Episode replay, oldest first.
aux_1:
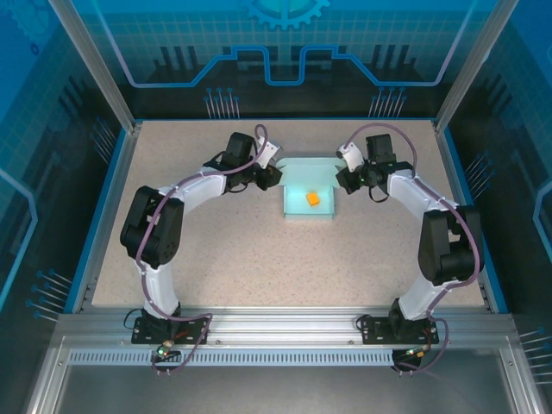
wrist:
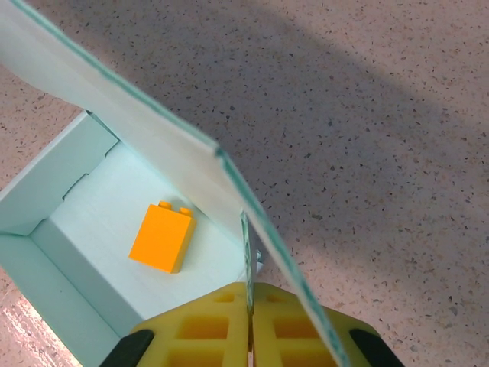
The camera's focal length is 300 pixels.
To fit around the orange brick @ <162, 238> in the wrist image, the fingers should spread 34 mm.
